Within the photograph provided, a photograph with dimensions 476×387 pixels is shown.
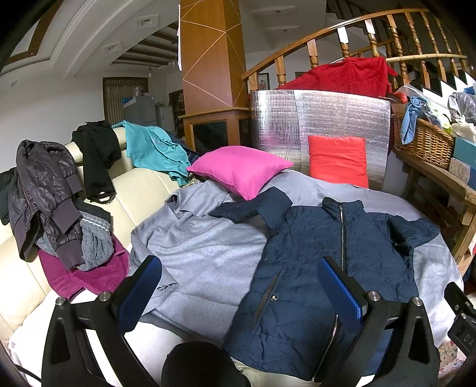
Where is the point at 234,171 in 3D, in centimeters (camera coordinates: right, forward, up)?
(-1.5, 79.2, 14.1)

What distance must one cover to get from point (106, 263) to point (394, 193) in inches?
68.95

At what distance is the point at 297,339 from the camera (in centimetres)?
27.7

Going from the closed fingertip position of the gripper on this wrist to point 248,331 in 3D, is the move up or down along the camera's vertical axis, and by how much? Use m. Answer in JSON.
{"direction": "down", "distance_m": 0.222}

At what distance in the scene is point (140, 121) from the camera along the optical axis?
135.61 inches

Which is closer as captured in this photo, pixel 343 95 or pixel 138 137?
pixel 138 137

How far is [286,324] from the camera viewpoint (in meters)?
0.302

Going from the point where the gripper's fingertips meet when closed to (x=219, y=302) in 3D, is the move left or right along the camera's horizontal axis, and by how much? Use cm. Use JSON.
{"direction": "left", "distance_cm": 4.3}

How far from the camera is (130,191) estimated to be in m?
0.663

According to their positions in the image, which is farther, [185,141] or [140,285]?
[185,141]

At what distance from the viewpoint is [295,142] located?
1205 mm

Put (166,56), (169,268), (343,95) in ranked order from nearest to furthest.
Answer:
(169,268)
(343,95)
(166,56)

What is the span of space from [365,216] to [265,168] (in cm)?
47.9

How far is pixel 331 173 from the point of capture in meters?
0.993

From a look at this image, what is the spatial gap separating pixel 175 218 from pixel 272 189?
15.73 inches

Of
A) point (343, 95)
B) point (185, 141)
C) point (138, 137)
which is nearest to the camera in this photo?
point (138, 137)

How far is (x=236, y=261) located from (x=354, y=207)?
48.3cm

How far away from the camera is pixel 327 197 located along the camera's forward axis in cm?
67.6

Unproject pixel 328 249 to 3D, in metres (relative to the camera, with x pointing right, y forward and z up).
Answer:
(0.263, 0.474, -0.132)

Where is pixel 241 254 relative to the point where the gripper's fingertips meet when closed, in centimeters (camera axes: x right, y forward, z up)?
(0.9, 38.4, -11.2)

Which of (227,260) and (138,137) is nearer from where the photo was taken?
(227,260)

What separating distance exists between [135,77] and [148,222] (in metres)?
4.803

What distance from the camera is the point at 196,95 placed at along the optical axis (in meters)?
1.073

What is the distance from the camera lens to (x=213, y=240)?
1.939 ft

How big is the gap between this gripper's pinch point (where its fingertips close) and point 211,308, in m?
0.322

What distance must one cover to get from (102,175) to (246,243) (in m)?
0.591

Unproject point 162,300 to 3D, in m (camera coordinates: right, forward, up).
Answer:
(-0.195, 0.393, -0.246)
